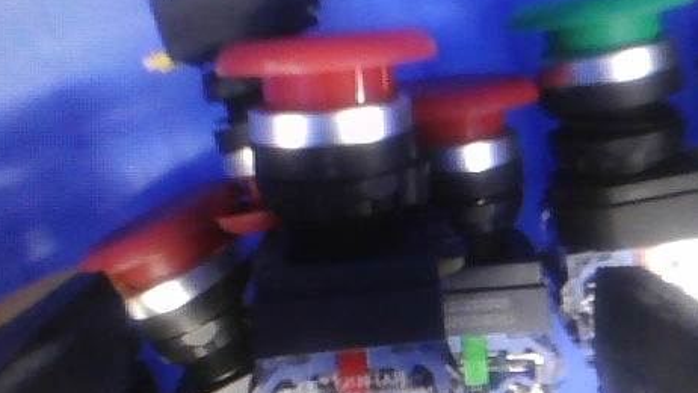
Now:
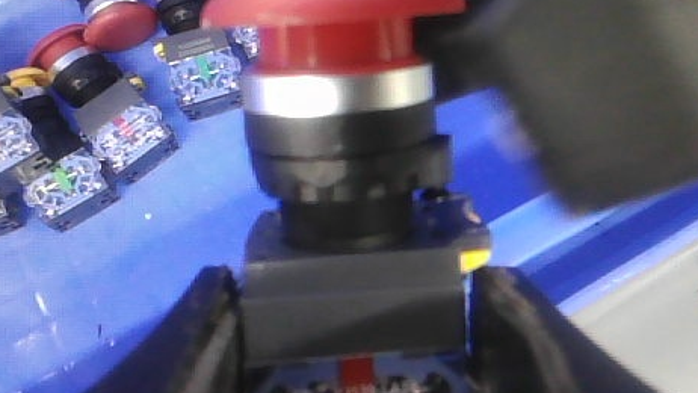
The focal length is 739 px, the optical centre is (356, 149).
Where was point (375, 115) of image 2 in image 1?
moved
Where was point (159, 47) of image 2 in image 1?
hidden
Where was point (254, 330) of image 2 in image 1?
moved
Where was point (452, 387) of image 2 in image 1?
moved
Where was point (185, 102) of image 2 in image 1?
out of view
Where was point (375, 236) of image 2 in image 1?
moved
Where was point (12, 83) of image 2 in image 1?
hidden
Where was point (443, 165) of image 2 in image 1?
moved
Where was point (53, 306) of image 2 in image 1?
out of view
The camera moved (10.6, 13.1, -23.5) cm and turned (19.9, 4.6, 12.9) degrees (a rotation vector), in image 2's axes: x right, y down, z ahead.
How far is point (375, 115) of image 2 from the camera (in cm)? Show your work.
Match in image 1: it moved, so can't triangulate
Depth ~ 9.5 cm
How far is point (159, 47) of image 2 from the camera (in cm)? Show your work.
Match in image 1: hidden, so can't triangulate
Depth ~ 37.3 cm
